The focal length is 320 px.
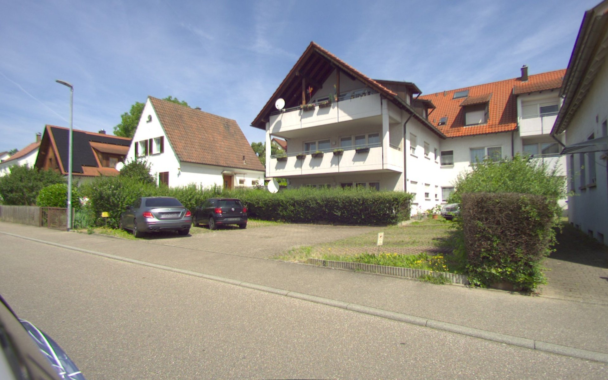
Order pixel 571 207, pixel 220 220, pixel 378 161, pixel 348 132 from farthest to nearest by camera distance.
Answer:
pixel 348 132, pixel 378 161, pixel 220 220, pixel 571 207

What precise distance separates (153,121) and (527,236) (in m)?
25.7

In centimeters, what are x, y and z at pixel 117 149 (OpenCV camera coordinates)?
(-2325, -488, 4036)

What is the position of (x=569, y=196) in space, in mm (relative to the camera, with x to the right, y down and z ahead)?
(3725, 106, 4357)

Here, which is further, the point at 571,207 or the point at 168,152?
the point at 168,152

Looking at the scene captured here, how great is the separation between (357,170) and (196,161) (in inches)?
506

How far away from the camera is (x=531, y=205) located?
431cm

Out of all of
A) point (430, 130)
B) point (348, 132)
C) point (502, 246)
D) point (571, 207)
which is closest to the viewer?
point (571, 207)

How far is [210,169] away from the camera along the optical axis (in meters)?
24.8

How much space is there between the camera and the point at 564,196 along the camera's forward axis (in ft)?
14.3

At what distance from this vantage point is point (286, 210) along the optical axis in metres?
18.1

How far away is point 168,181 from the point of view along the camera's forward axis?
76.2 ft

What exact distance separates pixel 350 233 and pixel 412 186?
330 inches

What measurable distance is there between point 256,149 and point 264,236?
30959mm

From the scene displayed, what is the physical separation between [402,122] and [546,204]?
14097mm

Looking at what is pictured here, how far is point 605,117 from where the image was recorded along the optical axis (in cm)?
768

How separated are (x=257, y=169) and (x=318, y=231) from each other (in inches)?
635

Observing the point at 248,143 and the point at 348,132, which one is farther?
the point at 248,143

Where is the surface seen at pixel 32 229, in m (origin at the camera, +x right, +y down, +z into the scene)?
(-12.69, 1.88, 15.02)

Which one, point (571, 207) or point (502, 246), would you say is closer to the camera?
point (571, 207)

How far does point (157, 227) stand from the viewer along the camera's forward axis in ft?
35.1

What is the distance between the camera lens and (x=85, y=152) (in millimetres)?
36301

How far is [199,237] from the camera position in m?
11.7
